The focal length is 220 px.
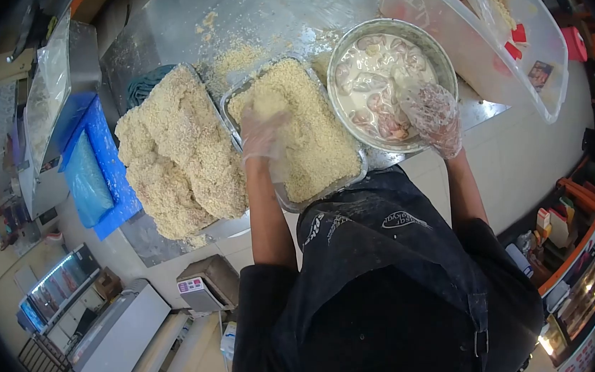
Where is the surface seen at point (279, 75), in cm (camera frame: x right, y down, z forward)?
(-3.7, -22.4, 40.4)

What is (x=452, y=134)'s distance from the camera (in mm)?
279

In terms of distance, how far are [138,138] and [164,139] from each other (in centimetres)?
9.2

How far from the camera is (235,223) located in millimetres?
603

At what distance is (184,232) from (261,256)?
211mm

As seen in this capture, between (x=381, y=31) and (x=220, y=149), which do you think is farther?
(x=220, y=149)

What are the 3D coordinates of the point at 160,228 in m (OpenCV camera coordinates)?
(-0.320, 0.099, 0.435)

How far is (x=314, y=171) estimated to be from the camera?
0.475m

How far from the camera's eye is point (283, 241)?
1.280ft

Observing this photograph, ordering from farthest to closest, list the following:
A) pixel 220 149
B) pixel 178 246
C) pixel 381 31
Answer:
1. pixel 178 246
2. pixel 220 149
3. pixel 381 31

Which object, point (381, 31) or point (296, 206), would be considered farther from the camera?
point (296, 206)

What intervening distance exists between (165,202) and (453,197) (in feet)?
1.921

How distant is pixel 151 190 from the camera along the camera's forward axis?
16.37 inches

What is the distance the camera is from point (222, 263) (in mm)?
1631

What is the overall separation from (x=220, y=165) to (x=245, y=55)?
0.842 ft

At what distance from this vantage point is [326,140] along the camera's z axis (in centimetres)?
43.4

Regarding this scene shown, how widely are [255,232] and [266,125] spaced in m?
0.189

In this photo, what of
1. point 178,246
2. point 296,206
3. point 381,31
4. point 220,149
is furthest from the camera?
point 178,246

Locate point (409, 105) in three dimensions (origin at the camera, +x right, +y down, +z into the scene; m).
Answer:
(0.185, -0.133, 0.311)

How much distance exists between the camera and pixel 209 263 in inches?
60.57

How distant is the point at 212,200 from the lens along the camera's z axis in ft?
1.461

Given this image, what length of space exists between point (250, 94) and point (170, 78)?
0.186 m

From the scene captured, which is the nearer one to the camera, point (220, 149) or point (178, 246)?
point (220, 149)
